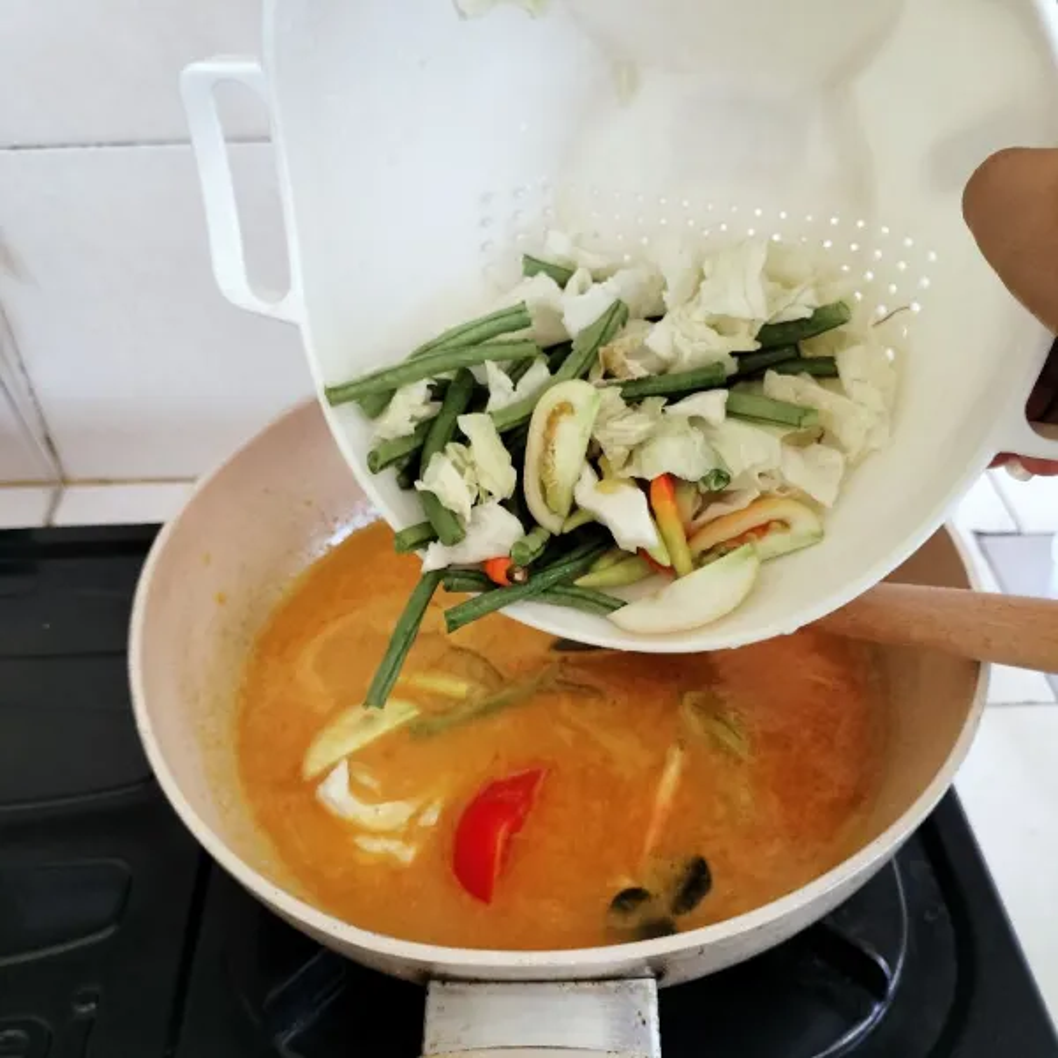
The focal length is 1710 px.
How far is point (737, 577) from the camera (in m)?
0.472
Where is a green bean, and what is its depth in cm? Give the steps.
Position in the image: (427, 369)
Edge pixels: (325, 394), (533, 342)
Apparent span = sqrt((533 - 325)**2 + (394 - 342)**2) = 214 px
Real span ~ 6.1 cm
Distance = focal length * real span / apparent span = 1710 * 6.1 / 214 = 48.7 cm
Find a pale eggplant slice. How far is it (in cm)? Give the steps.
Position in the image: (693, 596)
Edge pixels: (618, 626), (759, 566)
Apparent span = sqrt((759 - 618)**2 + (626 - 566)**2) = 153 px
Real span ~ 4.2 cm
Distance = focal length * real span / apparent span = 1710 * 4.2 / 153 = 46.9 cm
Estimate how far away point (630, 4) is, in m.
0.479
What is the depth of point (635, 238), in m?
0.520
